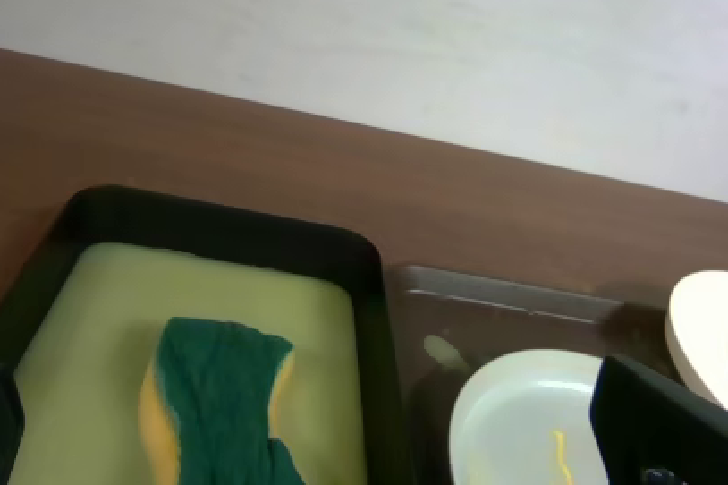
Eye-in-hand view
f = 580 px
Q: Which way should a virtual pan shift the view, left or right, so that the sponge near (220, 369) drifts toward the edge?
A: Right
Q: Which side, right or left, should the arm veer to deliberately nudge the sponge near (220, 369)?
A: Left
